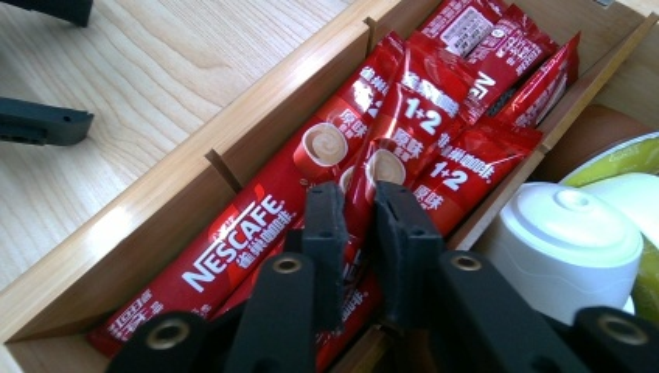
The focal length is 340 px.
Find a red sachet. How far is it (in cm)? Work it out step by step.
Pixel: (513, 50)
Endpoints: (475, 48), (512, 84)
Span in the image = sqrt((512 - 475)**2 + (84 - 48)**2) = 52 px
True span ~ 2.1 cm
Distance = focal length * true span / span in the image = 340 * 2.1 / 52 = 13.7 cm
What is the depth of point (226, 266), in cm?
10.7
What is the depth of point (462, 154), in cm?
10.9
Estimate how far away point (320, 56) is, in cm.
11.0
